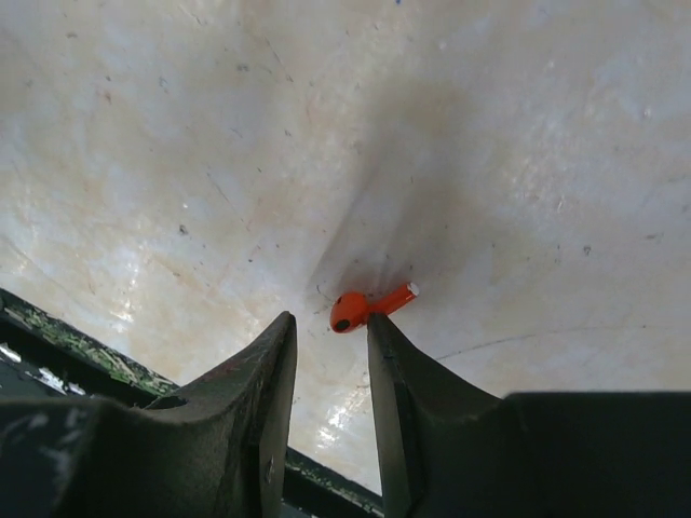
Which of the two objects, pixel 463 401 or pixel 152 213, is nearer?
pixel 463 401

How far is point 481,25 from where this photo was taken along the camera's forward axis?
0.107 m

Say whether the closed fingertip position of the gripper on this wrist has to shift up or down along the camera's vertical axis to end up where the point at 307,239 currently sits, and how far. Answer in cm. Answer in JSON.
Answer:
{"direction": "up", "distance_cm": 2.8}

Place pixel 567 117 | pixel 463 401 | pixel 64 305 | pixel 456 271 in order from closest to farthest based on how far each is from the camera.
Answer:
pixel 463 401 < pixel 567 117 < pixel 456 271 < pixel 64 305

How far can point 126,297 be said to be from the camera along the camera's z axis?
18.4 centimetres

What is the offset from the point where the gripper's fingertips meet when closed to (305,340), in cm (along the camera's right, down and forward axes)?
(-1.3, 1.2, 2.3)

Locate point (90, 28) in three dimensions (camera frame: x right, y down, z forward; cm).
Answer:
(-8.0, -7.3, 13.0)

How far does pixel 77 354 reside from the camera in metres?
0.236

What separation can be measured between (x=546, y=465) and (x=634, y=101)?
11.1 cm

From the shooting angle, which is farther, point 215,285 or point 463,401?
point 215,285

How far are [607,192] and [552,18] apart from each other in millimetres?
49

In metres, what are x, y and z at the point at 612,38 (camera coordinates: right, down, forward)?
(0.065, -0.055, 0.102)

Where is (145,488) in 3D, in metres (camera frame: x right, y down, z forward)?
(-0.019, 0.021, 0.039)

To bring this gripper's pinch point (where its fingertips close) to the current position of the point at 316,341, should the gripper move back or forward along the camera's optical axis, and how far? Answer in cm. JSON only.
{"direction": "forward", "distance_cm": 2.2}

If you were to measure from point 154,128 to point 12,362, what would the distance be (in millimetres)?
174

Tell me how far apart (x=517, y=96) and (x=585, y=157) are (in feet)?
0.084

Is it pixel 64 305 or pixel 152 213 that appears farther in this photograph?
pixel 64 305

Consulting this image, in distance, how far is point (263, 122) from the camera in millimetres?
132

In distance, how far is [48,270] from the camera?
0.615 feet

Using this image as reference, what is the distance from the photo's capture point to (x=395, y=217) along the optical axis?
0.137 meters

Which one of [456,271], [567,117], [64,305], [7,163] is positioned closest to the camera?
[567,117]

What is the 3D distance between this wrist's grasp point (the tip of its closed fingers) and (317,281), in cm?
1.7

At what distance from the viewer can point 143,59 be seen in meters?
0.131

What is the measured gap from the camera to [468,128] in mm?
120

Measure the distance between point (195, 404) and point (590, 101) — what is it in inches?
4.63

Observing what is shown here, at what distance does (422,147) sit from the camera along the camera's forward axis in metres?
0.125
